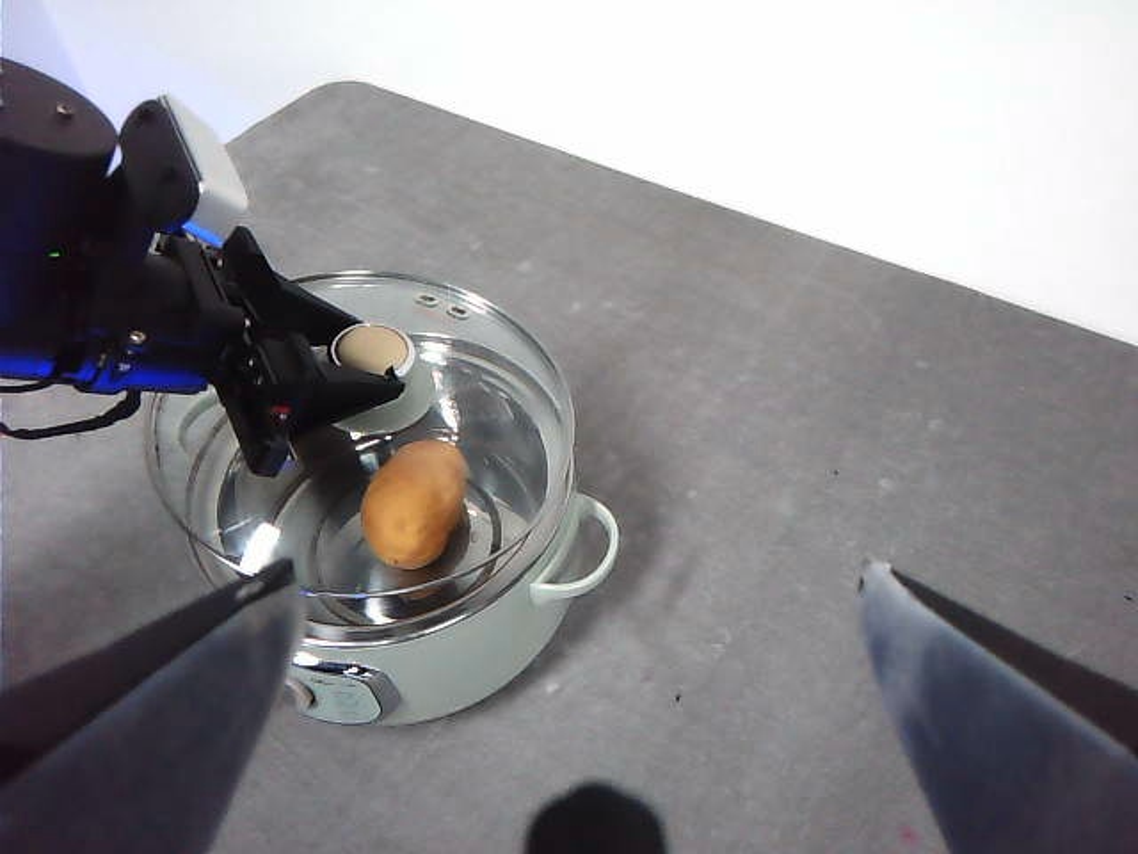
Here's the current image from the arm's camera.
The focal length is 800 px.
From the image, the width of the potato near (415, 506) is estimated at 6.7 centimetres.
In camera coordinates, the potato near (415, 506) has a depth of 52.3 centimetres.
